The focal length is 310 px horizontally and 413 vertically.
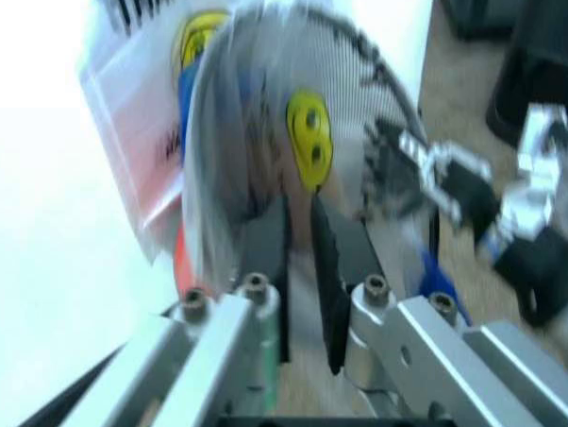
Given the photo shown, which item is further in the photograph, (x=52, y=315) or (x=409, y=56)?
(x=409, y=56)

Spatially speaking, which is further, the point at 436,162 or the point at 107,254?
the point at 107,254

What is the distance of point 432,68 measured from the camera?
1.00m

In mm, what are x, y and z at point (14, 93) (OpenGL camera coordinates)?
(-288, 97, -315)

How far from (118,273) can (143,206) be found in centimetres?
16.3

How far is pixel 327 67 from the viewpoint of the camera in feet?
0.99

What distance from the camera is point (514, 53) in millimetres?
702

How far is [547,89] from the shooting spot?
0.66 metres

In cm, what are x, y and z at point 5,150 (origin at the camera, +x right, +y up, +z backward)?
(-31.3, 5.3, -33.0)

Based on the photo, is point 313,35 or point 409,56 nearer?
point 313,35

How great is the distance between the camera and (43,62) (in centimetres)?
32.0

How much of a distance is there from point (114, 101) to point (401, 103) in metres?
0.29

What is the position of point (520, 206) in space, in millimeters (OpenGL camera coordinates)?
(183, 4, -239)

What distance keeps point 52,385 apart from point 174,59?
455 millimetres

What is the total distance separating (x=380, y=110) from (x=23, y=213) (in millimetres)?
433

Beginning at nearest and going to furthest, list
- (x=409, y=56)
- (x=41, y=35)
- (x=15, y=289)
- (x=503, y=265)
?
(x=503, y=265) < (x=41, y=35) < (x=15, y=289) < (x=409, y=56)

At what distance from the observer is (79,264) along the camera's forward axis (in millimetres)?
435

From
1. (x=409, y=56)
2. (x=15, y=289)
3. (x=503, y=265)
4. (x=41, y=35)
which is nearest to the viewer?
(x=503, y=265)

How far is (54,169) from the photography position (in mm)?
366

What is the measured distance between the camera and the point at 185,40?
0.38 m

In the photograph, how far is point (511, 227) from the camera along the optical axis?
0.24 metres

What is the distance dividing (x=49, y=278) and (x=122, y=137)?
0.746ft

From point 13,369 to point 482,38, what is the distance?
135.6 centimetres
